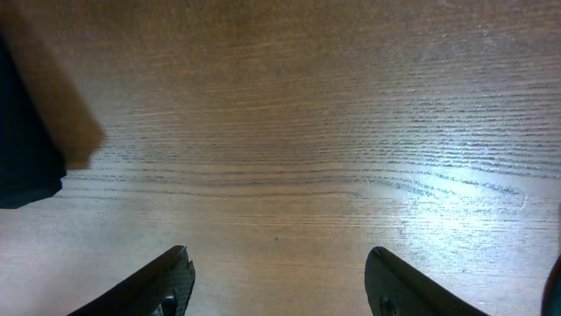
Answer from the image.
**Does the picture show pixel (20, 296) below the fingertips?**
Yes.

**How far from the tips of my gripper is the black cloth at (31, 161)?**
I'd put it at 21.8 cm.

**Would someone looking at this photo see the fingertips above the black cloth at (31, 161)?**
No.

